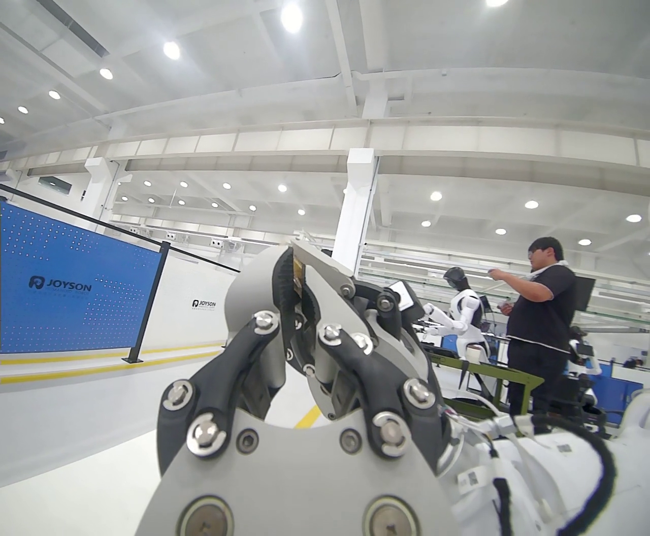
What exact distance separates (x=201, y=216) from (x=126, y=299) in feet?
20.339

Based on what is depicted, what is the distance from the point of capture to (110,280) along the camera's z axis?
1840mm

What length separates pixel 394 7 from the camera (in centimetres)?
294.1

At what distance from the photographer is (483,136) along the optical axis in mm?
3539

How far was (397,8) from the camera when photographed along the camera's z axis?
294.2 centimetres

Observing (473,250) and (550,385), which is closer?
(550,385)

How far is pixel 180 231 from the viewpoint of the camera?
7.505 meters

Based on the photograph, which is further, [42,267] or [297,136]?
[297,136]

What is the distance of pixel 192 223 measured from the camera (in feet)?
24.931

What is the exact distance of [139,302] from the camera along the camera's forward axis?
207.1cm

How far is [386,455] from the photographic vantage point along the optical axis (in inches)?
2.52

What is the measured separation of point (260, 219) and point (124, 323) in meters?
5.823

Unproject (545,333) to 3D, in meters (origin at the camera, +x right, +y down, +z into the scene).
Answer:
(1.523, 0.402, 1.462)

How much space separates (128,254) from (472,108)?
5408 mm

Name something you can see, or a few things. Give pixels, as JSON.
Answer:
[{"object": "key", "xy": [299, 277]}]

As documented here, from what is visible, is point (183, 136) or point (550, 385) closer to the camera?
point (550, 385)

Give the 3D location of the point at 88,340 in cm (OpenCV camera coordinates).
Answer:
(-165.6, 52.6, 175.0)

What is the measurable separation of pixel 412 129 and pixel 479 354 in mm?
3703
